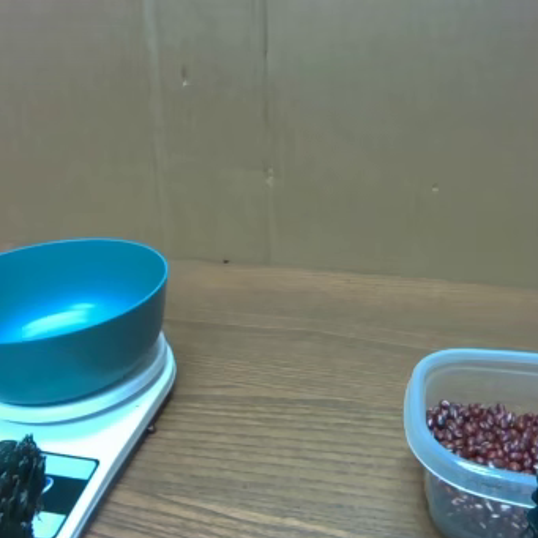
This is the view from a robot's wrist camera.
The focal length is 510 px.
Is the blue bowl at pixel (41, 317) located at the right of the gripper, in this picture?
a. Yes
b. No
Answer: b. No
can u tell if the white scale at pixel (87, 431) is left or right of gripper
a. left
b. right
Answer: a. left
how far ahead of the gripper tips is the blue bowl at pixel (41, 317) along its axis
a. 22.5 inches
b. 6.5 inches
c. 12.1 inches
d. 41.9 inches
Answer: c. 12.1 inches
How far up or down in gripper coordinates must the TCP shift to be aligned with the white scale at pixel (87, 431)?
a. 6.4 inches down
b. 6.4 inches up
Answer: a. 6.4 inches down
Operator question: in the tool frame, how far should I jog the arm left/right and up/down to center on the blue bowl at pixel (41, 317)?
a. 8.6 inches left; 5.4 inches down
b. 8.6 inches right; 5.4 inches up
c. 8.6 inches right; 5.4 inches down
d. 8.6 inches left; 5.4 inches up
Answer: a. 8.6 inches left; 5.4 inches down
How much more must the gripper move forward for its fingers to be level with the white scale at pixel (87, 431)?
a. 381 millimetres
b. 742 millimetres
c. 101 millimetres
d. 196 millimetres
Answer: d. 196 millimetres
